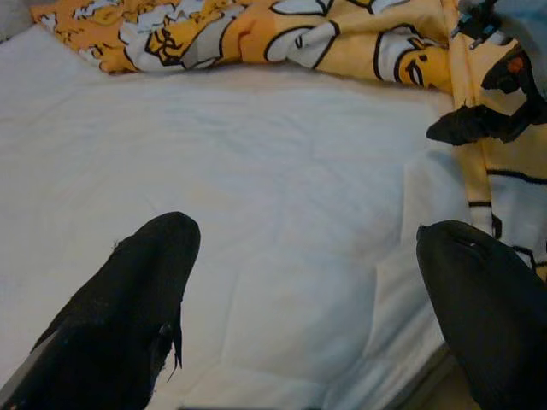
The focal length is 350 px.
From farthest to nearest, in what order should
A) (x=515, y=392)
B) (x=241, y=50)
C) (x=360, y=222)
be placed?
(x=241, y=50)
(x=360, y=222)
(x=515, y=392)

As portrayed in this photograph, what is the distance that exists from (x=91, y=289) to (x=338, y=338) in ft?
0.897

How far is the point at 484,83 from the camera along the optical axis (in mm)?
353

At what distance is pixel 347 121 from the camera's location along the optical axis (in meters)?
0.421

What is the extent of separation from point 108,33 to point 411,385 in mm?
870

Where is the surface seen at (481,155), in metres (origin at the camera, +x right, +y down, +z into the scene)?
(0.204, -0.050, 0.348)

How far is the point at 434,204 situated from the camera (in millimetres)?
348

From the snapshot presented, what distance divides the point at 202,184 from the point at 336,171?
0.152m

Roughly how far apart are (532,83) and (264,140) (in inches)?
10.55

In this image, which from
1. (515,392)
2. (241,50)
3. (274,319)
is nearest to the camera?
(515,392)

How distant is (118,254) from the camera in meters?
0.077

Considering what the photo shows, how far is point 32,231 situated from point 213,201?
0.225m

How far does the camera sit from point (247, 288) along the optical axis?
0.313 metres

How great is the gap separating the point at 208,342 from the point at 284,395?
7.6cm

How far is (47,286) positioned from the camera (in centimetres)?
35.3

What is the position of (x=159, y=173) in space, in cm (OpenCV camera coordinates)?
(-14.5, -4.0, 43.2)

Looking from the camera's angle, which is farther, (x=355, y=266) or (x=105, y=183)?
(x=105, y=183)

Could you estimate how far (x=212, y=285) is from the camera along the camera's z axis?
1.045 feet

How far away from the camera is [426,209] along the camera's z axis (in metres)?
0.346

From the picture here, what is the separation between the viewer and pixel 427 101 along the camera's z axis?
409 mm

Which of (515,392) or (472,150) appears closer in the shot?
(515,392)

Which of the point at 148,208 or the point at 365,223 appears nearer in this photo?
the point at 365,223

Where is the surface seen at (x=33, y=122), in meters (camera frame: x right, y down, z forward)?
(-0.420, -0.144, 0.601)
